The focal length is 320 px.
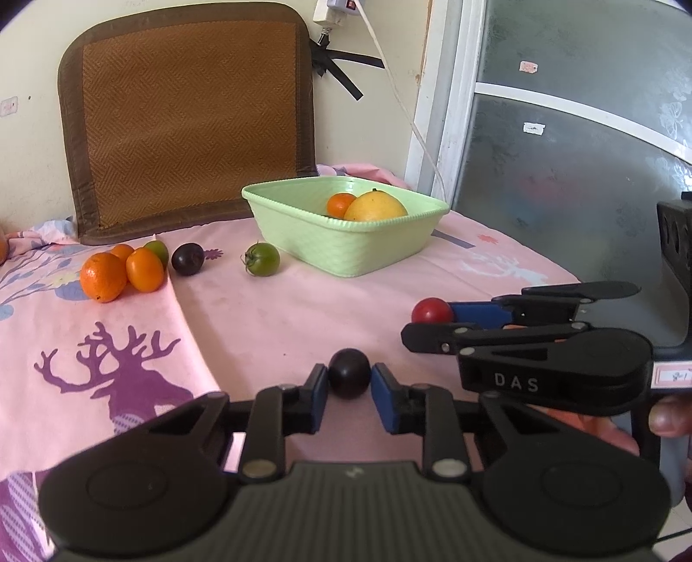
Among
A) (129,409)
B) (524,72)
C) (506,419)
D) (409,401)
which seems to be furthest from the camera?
(524,72)

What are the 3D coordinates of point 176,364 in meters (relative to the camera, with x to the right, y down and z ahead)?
(-0.102, 0.039, 0.163)

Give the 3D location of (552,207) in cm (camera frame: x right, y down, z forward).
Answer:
(34.2, -15.5, 46.6)

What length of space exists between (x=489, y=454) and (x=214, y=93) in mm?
503

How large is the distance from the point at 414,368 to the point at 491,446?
11.3 cm

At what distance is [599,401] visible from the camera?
8.8 cm

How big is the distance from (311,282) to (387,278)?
68 mm

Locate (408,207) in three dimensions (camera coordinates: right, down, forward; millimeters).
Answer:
(66, -107, 371)

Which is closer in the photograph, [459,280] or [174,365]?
[174,365]

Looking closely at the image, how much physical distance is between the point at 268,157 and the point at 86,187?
0.291 metres

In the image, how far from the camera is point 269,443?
2.75 inches

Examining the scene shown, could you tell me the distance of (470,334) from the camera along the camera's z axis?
15.6 cm

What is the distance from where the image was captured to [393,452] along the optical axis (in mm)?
138

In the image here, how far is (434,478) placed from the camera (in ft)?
0.191

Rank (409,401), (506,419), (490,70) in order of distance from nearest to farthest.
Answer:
(506,419)
(409,401)
(490,70)

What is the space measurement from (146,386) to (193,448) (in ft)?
0.378

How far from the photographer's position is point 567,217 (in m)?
0.445

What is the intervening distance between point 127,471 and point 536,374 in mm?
132

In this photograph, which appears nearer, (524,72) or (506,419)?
(506,419)

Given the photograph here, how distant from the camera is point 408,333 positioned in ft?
0.655

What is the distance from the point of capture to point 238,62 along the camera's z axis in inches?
14.02

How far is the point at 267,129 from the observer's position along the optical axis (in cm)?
43.6

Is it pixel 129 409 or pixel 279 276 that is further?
pixel 279 276
